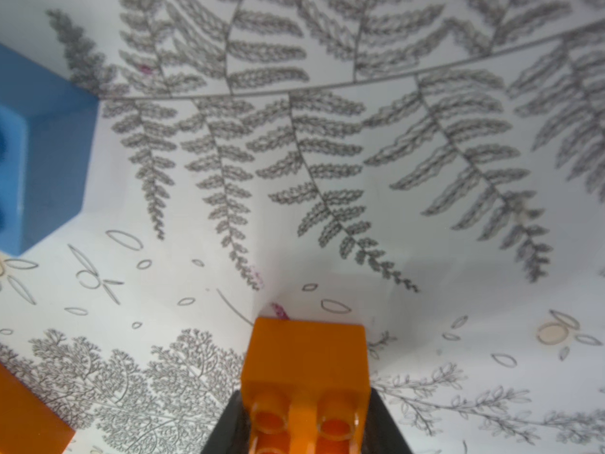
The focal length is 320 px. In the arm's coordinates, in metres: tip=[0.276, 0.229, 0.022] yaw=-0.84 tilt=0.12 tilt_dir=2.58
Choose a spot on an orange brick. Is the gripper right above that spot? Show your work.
Orange brick: at (305, 365)
Where the gripper would land: (301, 406)
Offset right in the image ≈ 0.001 m
Offset up in the image ≈ 0.021 m
Image right, in the arm's axes = (cos(yaw), sin(yaw)) = (cos(-0.84), sin(-0.84)) = (0.667, -0.745)
Image up, in the arm's axes = (-sin(yaw), cos(yaw)) = (0.745, 0.667)
Move = offset right · image right + offset up · image up = 0.001 · (0.667, -0.745) + 0.021 · (0.745, 0.667) = (0.016, 0.013) m
Goal = tip + move = (0.276, 0.229) + (0.016, 0.013) = (0.292, 0.242) m
Distance to move = √(0.016² + 0.013²) = 0.021 m
Lined up (within 0.02 m)? 0.021 ≥ 0.02, so no
